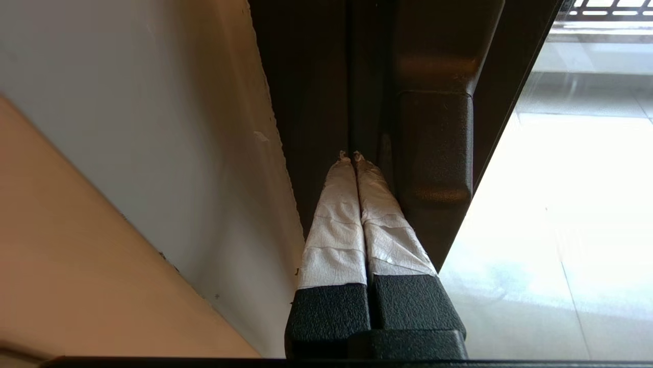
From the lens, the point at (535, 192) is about 139.1 cm away.
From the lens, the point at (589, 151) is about 148.3 cm away.
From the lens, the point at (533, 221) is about 131.9 cm away.
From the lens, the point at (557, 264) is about 120.8 cm away.
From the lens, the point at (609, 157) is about 145.9 cm away.
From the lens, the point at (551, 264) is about 121.1 cm away.
